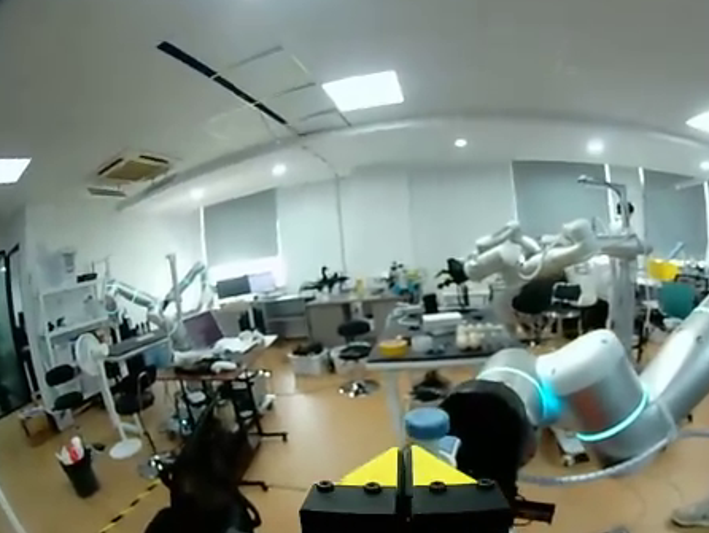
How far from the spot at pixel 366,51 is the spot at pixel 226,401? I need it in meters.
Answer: A string stretched from the spot at pixel 226,401 to the spot at pixel 366,51 would measure 2.70 m.
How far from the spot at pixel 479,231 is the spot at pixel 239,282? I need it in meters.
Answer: A string stretched from the spot at pixel 239,282 to the spot at pixel 479,231 would measure 3.90 m.
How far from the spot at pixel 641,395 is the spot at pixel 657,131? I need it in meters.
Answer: A string stretched from the spot at pixel 657,131 to the spot at pixel 641,395 would measure 4.28 m.
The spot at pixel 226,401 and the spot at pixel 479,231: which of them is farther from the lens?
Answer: In terms of distance to the camera, between the spot at pixel 226,401 and the spot at pixel 479,231 the larger belongs to the spot at pixel 479,231.
